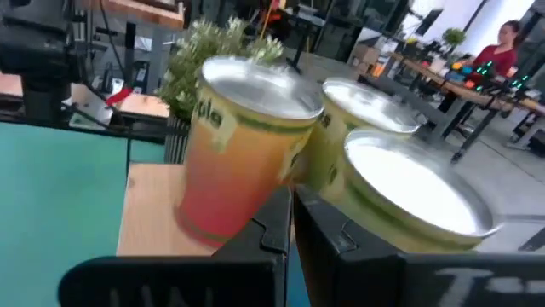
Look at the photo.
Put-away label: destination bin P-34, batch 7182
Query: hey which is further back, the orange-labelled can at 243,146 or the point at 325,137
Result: point at 325,137
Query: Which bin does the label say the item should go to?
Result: Bin P-34
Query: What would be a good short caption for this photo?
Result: A robot gripper points towards a group of colourful cans in a busy workshop.
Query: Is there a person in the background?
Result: Yes, at the upper right.
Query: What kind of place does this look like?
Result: A workshop or robotics lab
